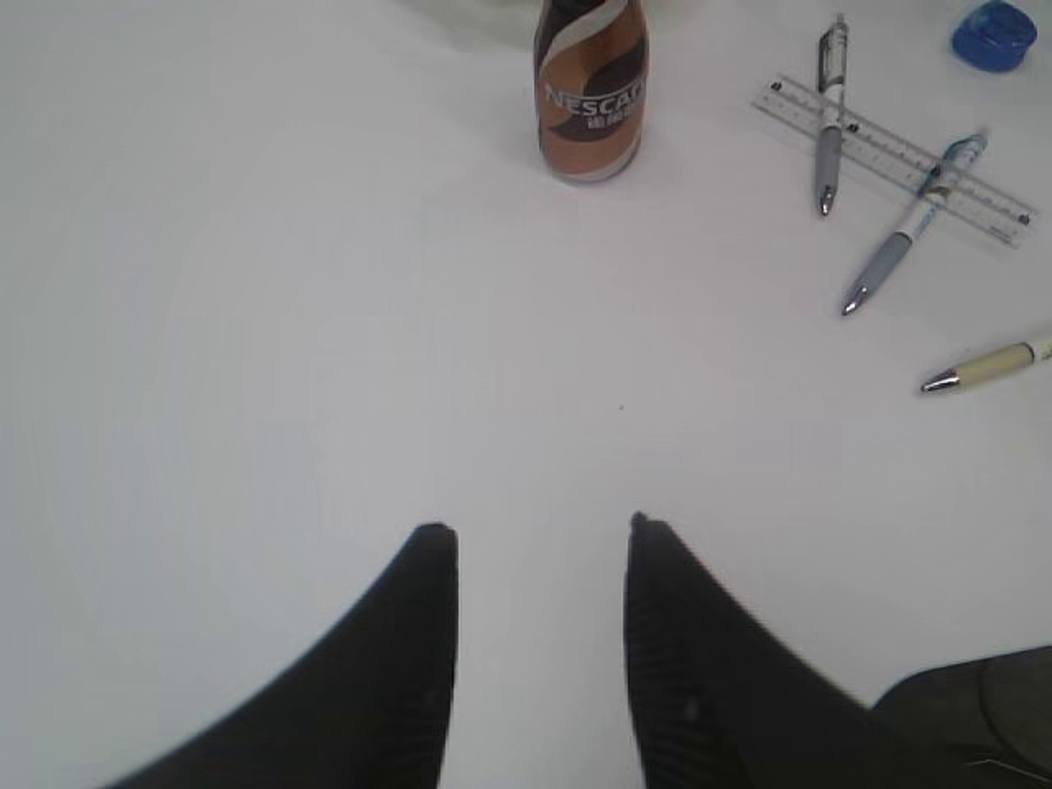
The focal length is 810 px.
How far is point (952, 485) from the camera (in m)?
0.38
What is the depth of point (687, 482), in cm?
38.4
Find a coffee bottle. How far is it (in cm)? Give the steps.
Pixel: (589, 92)
Edge pixels: (535, 92), (645, 92)
Span in the image = 645 - 535 = 110 px
Actual span ≈ 5.6 cm
Depth = focal length · actual span / span in the image = 810 · 5.6 / 110 = 41.2 cm
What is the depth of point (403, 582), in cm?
9.8
